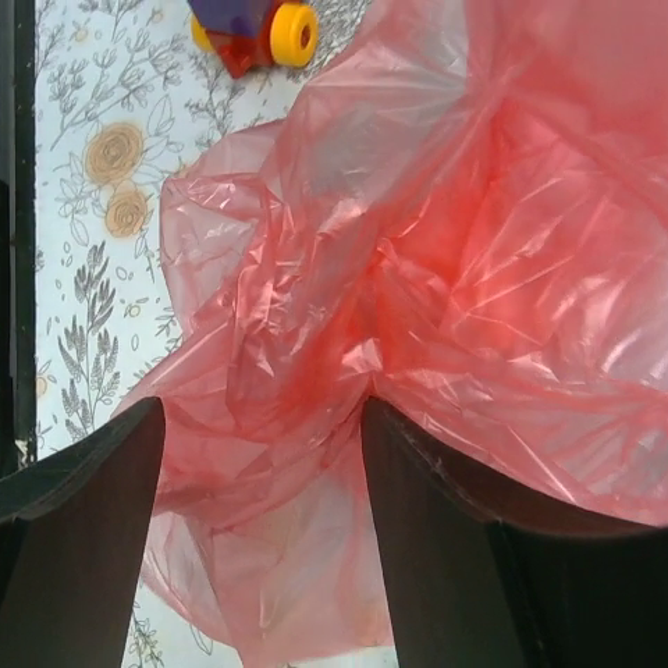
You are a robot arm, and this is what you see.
(1) Tell me whether the trash bag at column 530, row 270 sits left of the fingers.
[A] Yes
[B] No
Solution: B
(2) If the hand keeps moving straight where it points, how far until the fingertips are level with the trash bag at column 530, row 270?
[A] 136mm
[B] 62mm
Solution: B
